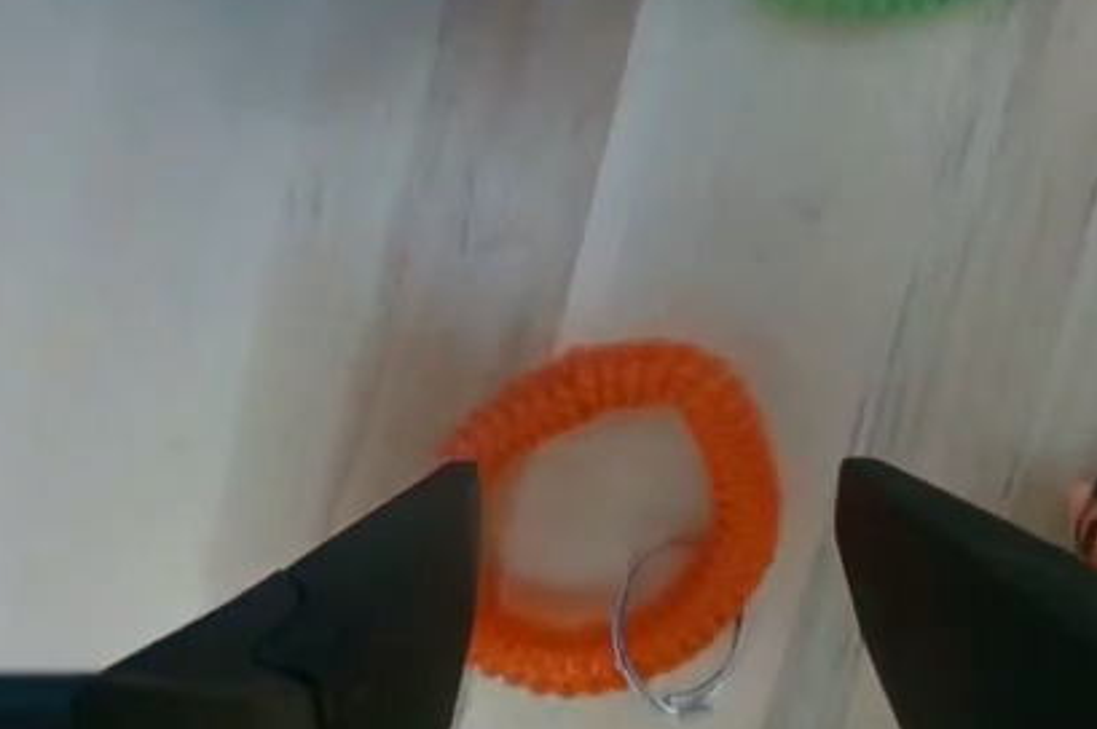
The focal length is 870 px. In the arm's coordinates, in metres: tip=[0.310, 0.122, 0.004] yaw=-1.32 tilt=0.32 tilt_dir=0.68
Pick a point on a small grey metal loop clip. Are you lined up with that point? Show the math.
Small grey metal loop clip: pixel (663, 655)
Spot straight below the gripper: (675, 476)
Error right in the image ≈ -0.001 m
Error up in the image ≈ -0.025 m
Image right, in the arm's axes = (cos(yaw), sin(yaw)) = (cos(-1.32), sin(-1.32)) = (0.248, -0.969)
Image up, in the arm's axes = (-sin(yaw), cos(yaw)) = (0.969, 0.248)
Move = error right × image right + error up × image up = -0.001 × (0.248, -0.969) + (-0.025) × (0.969, 0.248) = (-0.024, -0.005) m
Target = tip + move = (0.310, 0.122) + (-0.024, -0.005) = (0.286, 0.117) m
Distance to move = √((-0.024)² + (-0.005)²) = 0.025 m
Lined up (within 0.02 m)? 0.025 ≥ 0.02, so no
